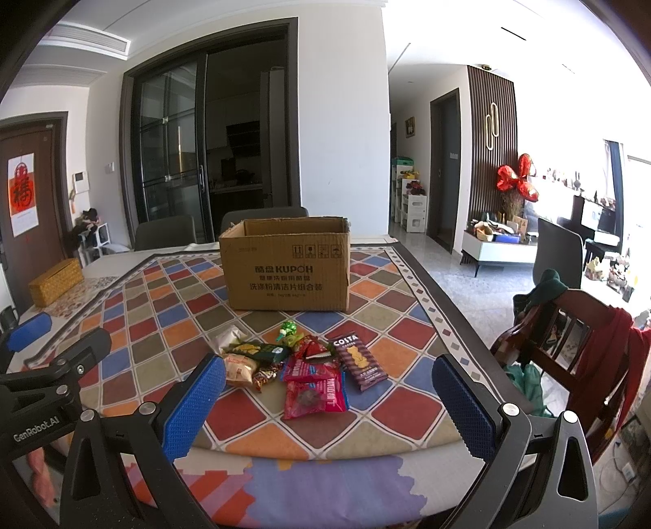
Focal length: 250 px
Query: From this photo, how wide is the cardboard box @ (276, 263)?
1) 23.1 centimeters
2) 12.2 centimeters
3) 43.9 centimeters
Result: 1) 23.1 centimeters
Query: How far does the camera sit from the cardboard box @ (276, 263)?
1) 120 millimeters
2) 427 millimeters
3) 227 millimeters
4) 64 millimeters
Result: 2) 427 millimeters
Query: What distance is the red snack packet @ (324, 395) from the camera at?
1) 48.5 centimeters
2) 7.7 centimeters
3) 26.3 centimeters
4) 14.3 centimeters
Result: 3) 26.3 centimeters
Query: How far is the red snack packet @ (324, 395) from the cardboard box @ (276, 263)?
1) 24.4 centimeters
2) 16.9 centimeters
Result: 1) 24.4 centimeters
